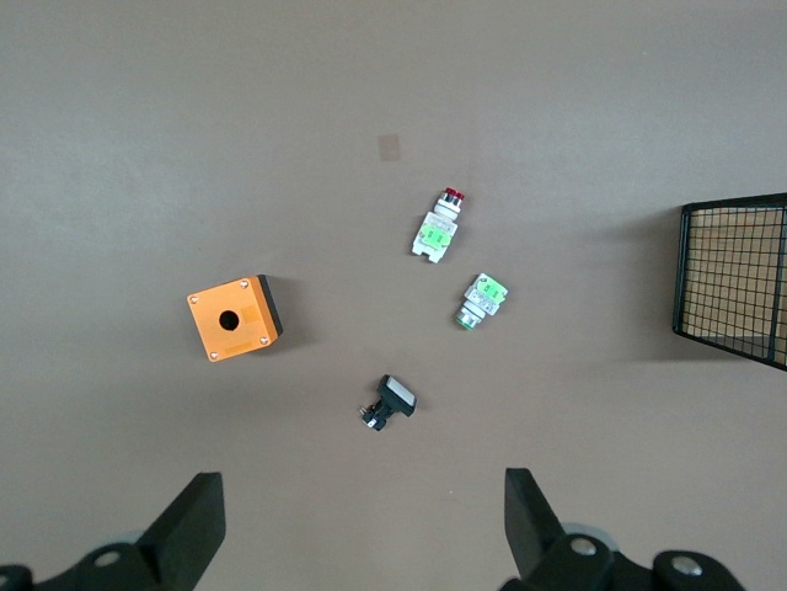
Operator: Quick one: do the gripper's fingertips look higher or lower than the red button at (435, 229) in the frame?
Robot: Lower.
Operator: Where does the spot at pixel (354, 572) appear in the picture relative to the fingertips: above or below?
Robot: Below.
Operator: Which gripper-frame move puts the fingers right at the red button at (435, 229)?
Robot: Right: 53 mm / up: 109 mm / forward: 385 mm.
